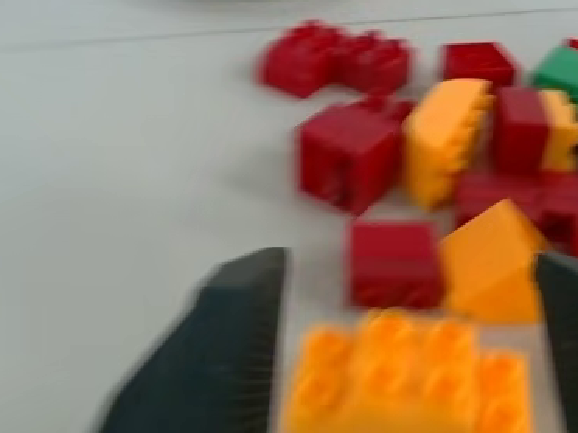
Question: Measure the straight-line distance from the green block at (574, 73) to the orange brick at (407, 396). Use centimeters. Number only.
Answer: 19.4

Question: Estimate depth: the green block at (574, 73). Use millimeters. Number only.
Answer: 273

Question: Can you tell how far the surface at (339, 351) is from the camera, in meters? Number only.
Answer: 0.174

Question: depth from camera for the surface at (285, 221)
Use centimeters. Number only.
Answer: 24.1

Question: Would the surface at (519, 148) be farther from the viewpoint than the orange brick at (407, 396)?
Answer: Yep.

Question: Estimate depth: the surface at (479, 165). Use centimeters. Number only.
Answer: 26.1

